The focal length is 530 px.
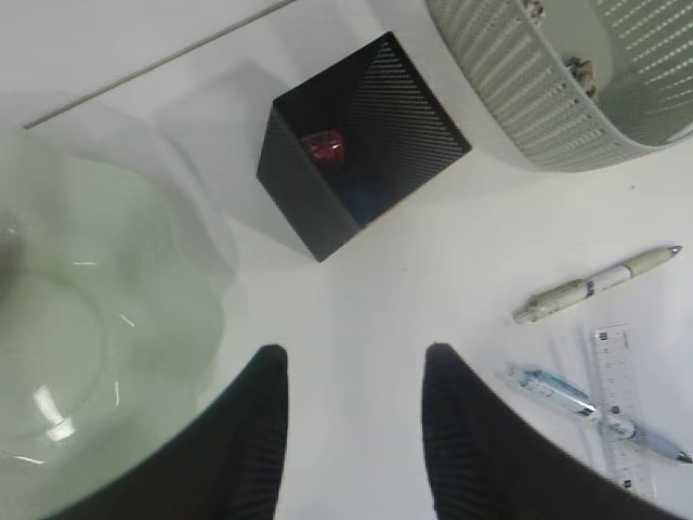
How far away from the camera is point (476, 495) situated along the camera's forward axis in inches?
3.14

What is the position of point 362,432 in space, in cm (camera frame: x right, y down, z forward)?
(1.0, 11.7, 32.9)

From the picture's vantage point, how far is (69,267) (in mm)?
305

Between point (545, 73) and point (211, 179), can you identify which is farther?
point (211, 179)

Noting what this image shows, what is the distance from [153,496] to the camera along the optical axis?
2.55 inches

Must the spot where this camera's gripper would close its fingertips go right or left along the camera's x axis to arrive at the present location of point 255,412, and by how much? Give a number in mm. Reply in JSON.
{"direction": "left", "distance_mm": 17}

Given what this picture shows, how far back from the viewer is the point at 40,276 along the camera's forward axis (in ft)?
0.989

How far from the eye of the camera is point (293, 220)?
33.0 cm

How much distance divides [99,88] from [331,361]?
0.221 m

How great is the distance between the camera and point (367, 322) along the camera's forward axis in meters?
0.342

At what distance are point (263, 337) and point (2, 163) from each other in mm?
165

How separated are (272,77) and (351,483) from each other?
26.2 centimetres

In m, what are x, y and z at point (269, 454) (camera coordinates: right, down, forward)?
(-0.014, 0.038, 0.097)

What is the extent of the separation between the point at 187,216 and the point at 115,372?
0.098 m

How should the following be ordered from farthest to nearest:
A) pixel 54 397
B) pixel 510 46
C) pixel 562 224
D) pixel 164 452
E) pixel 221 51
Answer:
pixel 562 224
pixel 221 51
pixel 510 46
pixel 54 397
pixel 164 452

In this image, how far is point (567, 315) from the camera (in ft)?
1.236

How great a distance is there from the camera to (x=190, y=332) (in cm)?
28.3

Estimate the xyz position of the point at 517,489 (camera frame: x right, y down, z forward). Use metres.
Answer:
(0.021, 0.031, 0.067)

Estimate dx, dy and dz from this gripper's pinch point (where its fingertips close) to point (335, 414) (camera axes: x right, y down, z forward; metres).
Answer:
(-0.009, 0.074, 0.207)

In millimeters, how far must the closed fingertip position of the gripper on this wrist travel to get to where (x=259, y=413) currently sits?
36

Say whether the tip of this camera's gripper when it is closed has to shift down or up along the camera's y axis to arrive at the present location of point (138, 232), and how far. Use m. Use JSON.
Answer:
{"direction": "up", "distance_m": 0.037}

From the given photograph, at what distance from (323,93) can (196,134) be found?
0.389 feet

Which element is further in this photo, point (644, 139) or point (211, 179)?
point (644, 139)

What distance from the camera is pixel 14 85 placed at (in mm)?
318

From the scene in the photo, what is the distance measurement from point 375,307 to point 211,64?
0.190 metres

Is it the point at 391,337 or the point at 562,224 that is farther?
the point at 562,224

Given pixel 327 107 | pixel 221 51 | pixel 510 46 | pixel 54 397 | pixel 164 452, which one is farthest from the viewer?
pixel 221 51
